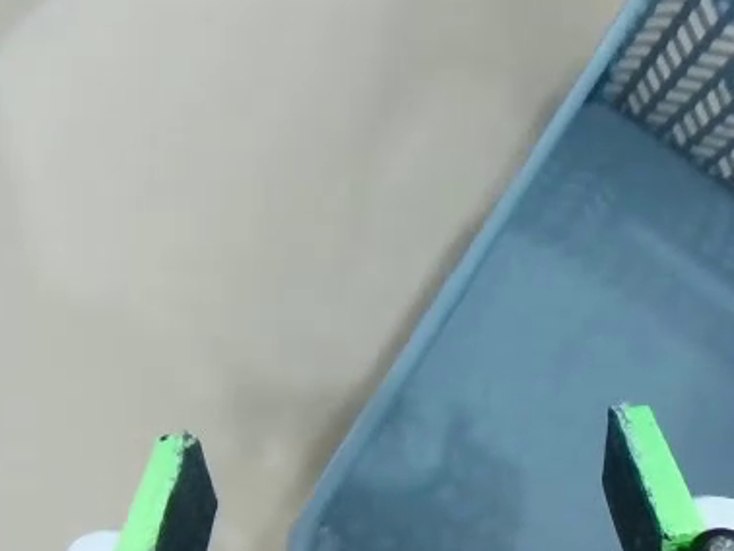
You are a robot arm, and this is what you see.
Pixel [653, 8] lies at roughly 11.9 inches from the camera.
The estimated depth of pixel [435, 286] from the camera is 13.9 inches.
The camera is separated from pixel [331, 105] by 14.6 inches.
